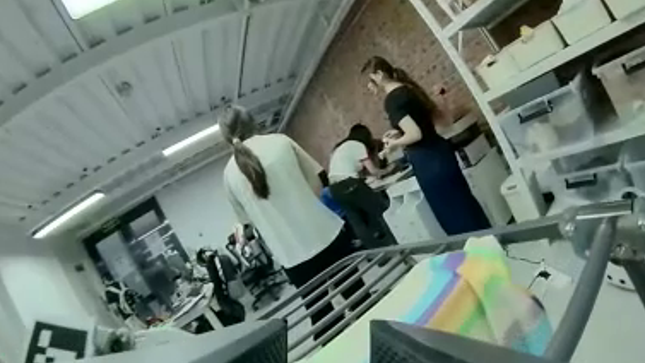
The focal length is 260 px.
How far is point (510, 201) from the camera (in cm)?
153.6
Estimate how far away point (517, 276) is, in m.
1.269
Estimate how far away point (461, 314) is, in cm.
23.7
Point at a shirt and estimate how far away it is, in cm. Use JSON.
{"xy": [348, 158], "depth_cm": 240.5}
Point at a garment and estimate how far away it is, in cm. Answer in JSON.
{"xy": [295, 225], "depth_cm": 121.0}
